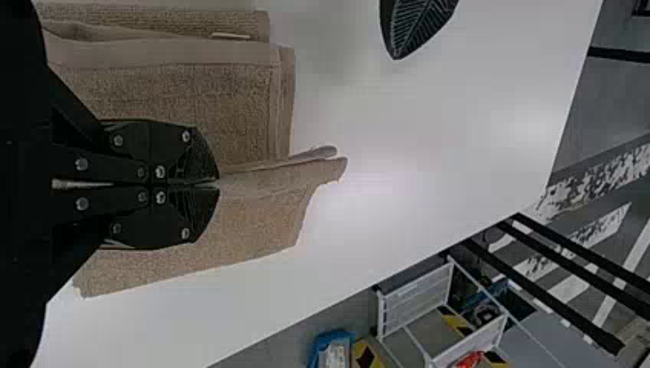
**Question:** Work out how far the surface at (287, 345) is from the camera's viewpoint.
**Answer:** 1.75 metres

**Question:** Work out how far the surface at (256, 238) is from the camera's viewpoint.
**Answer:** 0.30 metres

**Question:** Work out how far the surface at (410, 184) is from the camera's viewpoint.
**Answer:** 0.44 metres

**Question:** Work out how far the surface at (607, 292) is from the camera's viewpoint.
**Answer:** 1.73 metres

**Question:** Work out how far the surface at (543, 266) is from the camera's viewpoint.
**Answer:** 3.05 metres

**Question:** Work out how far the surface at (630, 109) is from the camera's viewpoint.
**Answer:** 2.50 metres

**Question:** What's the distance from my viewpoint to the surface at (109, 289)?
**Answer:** 0.27 metres

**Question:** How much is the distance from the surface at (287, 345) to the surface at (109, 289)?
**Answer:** 1.68 metres

